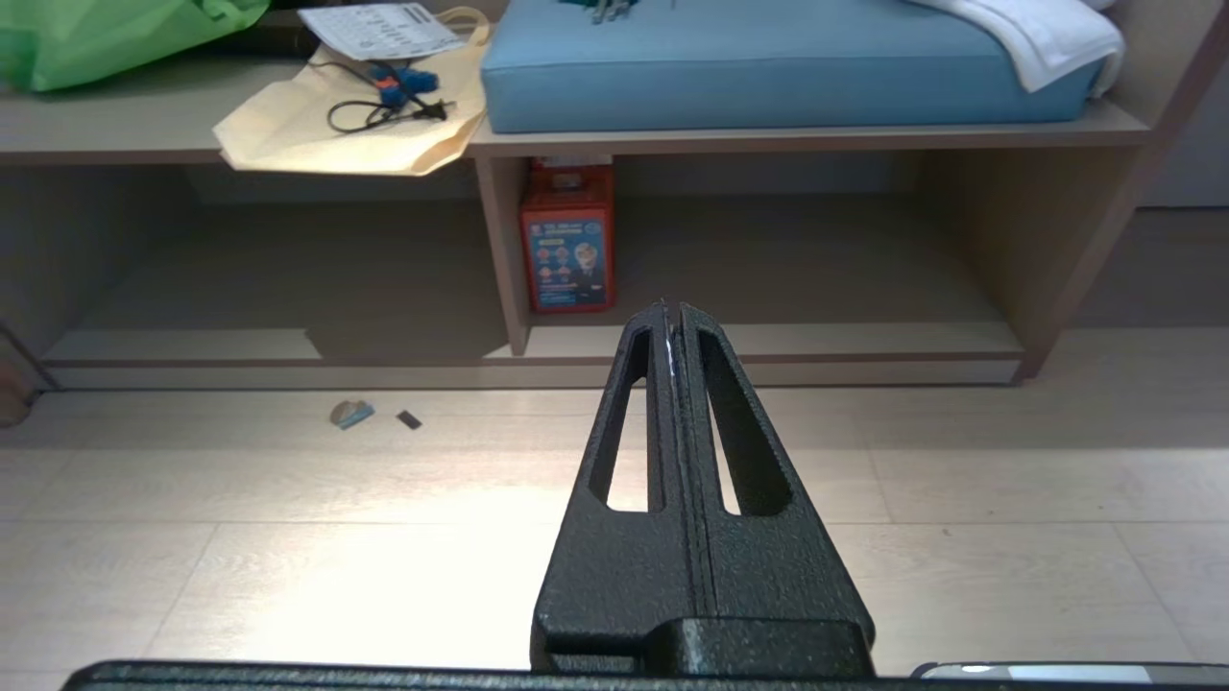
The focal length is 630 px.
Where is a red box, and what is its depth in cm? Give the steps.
Location: (565, 214)
Edges: (567, 189), (569, 311)
Span in the image = √((569 − 567)² + (311 − 189)²) = 122 px
Physical span ≈ 19.7 cm
Depth = focal length × physical span / span in the image = 630 × 19.7 / 122 = 101.7 cm
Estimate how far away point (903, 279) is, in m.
1.083
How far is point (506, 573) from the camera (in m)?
0.790
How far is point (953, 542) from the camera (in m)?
0.807
